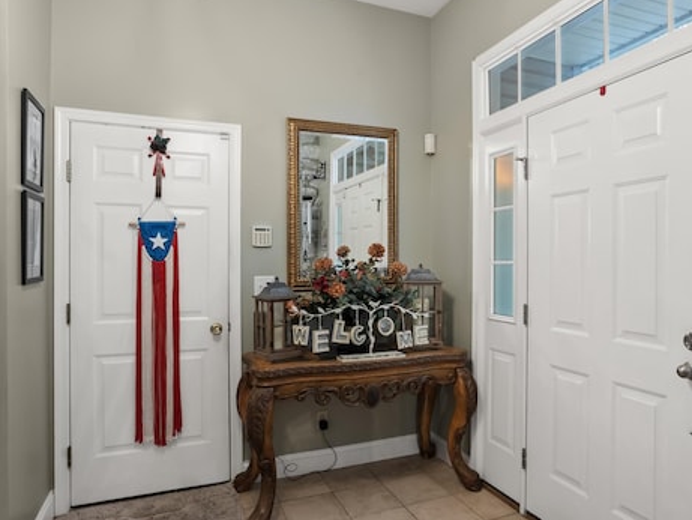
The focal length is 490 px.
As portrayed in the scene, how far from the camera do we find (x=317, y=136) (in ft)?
10.2

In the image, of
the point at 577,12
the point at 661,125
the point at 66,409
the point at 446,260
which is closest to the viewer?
the point at 661,125

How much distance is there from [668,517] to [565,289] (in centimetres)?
98

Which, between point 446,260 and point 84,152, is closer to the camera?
point 84,152

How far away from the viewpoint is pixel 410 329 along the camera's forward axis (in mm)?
2957

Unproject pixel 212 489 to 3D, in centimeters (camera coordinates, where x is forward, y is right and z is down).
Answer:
(285, -76, 132)

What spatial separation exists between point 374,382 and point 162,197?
5.13 ft

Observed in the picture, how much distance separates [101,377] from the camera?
2.74 meters

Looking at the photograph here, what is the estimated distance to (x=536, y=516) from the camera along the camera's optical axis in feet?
7.79

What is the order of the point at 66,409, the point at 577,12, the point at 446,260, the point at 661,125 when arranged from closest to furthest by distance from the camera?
the point at 661,125
the point at 577,12
the point at 66,409
the point at 446,260

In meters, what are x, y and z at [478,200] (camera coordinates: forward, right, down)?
(2.83, 0.79, -0.35)

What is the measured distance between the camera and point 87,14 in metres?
2.70

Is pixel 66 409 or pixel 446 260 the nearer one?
pixel 66 409

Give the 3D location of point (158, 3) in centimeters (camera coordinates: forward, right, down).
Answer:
(282, -104, -143)

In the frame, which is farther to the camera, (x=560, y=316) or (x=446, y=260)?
(x=446, y=260)

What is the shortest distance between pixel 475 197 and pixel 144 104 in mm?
1948

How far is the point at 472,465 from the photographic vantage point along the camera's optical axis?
2873 millimetres

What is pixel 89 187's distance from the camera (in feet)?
8.88

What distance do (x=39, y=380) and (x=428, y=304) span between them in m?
2.10

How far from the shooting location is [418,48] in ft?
11.1

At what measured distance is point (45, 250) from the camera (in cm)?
258

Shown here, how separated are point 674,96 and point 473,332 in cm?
164

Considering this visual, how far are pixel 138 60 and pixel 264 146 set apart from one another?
80 cm
